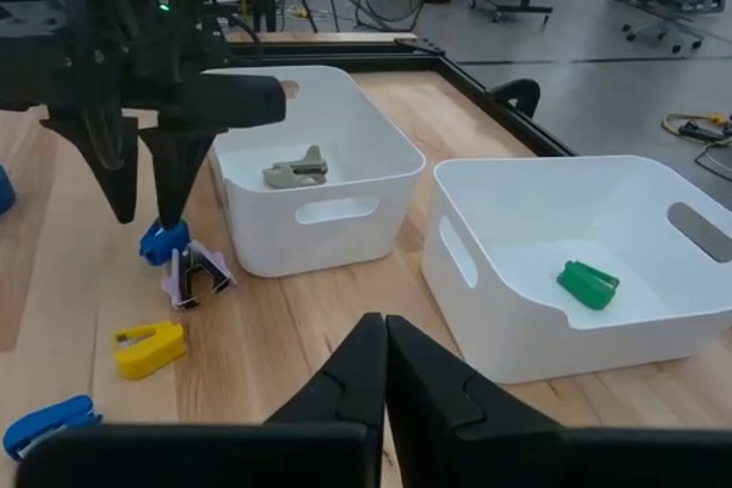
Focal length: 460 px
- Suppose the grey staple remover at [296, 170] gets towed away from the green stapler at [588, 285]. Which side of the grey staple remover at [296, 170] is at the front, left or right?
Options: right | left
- left
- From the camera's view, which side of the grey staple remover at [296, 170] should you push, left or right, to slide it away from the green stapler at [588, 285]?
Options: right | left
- right
